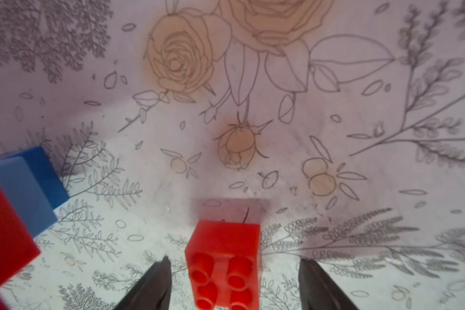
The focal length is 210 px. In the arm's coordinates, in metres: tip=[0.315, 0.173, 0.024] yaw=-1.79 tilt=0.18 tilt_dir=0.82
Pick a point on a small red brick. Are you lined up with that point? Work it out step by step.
Small red brick: pixel (223, 264)
Spot straight below the gripper: (244, 277)
Gap right in the image ≈ -0.008 m
Gap up in the image ≈ 0.010 m
Image right, in the arm's axes = (cos(yaw), sin(yaw)) = (cos(-1.79), sin(-1.79)) = (-0.217, -0.976)
Image up, in the arm's axes = (-sin(yaw), cos(yaw)) = (0.976, -0.217)
Move = gap right × image right + gap up × image up = -0.008 × (-0.217, -0.976) + 0.010 × (0.976, -0.217) = (0.011, 0.006) m
Goal = tip + move = (0.315, 0.173) + (0.011, 0.006) = (0.326, 0.179) m
Length of the move = √(0.011² + 0.006²) = 0.013 m
Lined up (within 0.02 m)? 0.013 < 0.02, so yes
